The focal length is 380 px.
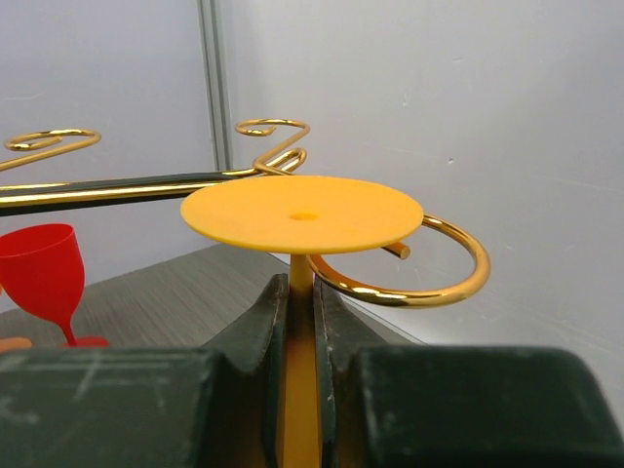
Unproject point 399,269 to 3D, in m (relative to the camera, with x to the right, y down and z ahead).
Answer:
(0.125, 0.042, 0.518)

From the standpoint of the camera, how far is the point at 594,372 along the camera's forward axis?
0.361 m

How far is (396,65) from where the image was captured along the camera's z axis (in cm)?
43.8

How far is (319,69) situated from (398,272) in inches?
11.82

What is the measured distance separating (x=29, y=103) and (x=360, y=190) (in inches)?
24.92

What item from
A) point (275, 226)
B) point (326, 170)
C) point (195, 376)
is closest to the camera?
point (195, 376)

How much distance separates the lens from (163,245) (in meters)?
0.767

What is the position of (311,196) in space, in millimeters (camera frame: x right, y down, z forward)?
(2, -15, 135)

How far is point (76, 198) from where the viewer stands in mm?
171

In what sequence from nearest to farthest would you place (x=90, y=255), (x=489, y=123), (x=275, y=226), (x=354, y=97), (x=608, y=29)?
(x=275, y=226) → (x=608, y=29) → (x=489, y=123) → (x=354, y=97) → (x=90, y=255)

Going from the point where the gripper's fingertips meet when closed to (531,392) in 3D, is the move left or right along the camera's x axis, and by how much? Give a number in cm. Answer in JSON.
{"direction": "right", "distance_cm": 2.1}

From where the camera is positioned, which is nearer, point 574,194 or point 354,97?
point 574,194

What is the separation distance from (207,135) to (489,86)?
0.540 metres

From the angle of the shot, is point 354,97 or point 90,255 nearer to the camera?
point 354,97

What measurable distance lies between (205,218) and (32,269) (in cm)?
37.2

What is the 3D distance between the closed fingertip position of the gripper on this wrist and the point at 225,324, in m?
0.415

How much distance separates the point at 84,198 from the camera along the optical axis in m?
0.173

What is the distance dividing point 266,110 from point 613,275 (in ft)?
1.720

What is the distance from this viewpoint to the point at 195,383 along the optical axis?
0.112 ft

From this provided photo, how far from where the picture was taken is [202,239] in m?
0.818

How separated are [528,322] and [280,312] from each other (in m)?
0.387

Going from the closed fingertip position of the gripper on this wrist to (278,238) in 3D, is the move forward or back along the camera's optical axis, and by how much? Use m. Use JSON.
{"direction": "back", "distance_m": 0.048}

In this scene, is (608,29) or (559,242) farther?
(559,242)

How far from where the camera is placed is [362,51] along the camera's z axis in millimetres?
469

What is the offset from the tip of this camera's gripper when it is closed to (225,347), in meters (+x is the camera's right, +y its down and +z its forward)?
(-0.015, 0.005, -0.071)

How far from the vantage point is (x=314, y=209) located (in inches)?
4.94

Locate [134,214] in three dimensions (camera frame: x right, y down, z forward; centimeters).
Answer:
(-32.2, -4.4, 71.1)
